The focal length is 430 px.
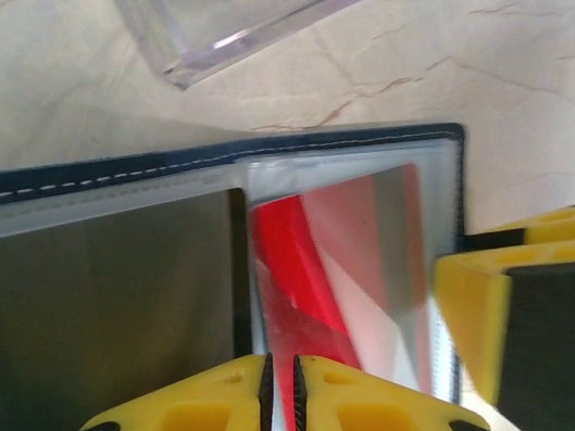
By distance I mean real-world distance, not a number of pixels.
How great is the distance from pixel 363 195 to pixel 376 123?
0.105 feet

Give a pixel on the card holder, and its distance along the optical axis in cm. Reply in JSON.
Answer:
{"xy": [157, 172], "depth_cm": 7.8}

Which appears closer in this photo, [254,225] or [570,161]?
[254,225]

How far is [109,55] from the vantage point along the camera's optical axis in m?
0.085

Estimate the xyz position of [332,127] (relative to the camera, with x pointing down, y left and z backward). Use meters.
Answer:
(-0.024, -0.012, -0.115)

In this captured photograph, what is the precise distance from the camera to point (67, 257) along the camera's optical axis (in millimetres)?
71

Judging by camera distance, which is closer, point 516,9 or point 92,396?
point 92,396

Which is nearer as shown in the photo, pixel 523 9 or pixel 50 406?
pixel 50 406

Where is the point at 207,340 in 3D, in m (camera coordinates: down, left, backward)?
(0.024, 0.016, -0.083)

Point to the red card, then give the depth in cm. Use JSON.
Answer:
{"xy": [315, 269], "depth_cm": 9.2}

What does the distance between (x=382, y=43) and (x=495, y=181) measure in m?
0.068

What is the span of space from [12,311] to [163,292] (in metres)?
0.024

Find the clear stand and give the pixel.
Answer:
[244, 30]

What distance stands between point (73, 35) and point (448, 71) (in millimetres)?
104

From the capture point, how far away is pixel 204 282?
80mm

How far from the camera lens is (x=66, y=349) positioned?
0.072 meters

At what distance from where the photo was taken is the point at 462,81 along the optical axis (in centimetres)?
13.5

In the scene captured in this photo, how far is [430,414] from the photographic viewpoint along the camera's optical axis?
0.210 feet

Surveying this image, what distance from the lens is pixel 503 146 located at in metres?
0.150

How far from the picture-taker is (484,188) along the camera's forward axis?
14.9cm
